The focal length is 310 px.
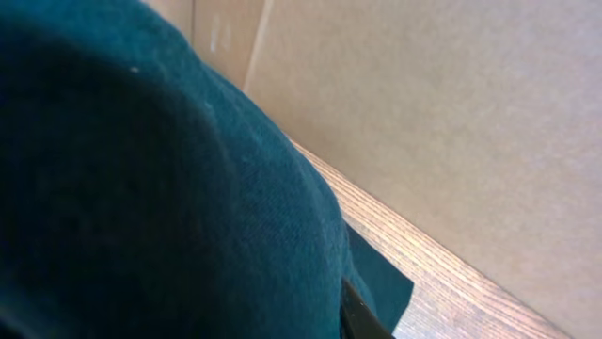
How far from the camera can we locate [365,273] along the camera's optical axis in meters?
0.24

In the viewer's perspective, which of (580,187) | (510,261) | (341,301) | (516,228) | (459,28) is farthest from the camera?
(510,261)

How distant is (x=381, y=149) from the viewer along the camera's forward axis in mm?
338

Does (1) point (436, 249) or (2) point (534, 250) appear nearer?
(2) point (534, 250)

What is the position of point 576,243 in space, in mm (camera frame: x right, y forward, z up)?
(265, 293, -71)

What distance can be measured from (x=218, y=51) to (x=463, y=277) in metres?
0.40

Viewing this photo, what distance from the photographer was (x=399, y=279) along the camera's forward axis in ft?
0.84

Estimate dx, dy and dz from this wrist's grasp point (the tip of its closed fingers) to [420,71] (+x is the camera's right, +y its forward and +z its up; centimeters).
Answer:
(10.5, 17.1, 12.0)

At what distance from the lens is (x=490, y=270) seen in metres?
0.37

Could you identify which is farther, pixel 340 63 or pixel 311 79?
pixel 311 79

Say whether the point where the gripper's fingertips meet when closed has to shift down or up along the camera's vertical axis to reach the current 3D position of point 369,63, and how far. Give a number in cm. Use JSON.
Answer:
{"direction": "up", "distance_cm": 13.4}

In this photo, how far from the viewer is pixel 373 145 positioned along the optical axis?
34.1 centimetres

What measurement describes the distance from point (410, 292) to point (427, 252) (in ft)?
0.43

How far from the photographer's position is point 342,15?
10.62 inches

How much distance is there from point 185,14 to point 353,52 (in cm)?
20.6

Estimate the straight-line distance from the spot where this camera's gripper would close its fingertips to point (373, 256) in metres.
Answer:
0.17

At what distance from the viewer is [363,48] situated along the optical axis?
279 mm

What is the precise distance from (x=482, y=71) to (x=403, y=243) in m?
0.21

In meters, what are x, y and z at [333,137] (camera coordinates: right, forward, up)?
(0.037, 0.362, 0.039)

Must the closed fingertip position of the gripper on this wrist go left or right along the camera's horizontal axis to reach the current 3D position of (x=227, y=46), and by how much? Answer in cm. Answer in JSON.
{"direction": "left", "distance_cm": 8.7}

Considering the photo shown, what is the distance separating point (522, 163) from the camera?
271 millimetres

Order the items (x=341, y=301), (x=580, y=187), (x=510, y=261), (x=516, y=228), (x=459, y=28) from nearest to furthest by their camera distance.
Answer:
1. (x=341, y=301)
2. (x=459, y=28)
3. (x=580, y=187)
4. (x=516, y=228)
5. (x=510, y=261)

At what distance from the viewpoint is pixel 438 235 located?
0.38 metres

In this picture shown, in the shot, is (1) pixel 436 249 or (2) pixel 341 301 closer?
(2) pixel 341 301

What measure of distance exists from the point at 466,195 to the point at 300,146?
7.83 inches

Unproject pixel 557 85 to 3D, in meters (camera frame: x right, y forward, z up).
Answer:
(0.188, 0.223, 0.063)
